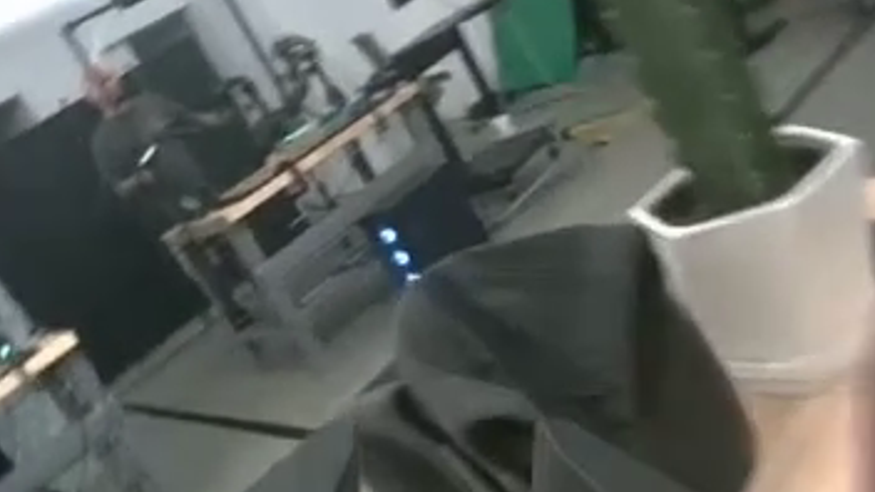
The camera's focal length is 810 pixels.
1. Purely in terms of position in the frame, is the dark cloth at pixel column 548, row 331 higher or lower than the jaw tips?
Higher.
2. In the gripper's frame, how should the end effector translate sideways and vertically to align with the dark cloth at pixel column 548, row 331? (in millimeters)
Right: 87 millimeters; down: 111 millimeters.
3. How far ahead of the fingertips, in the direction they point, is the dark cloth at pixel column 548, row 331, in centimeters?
34 centimeters.
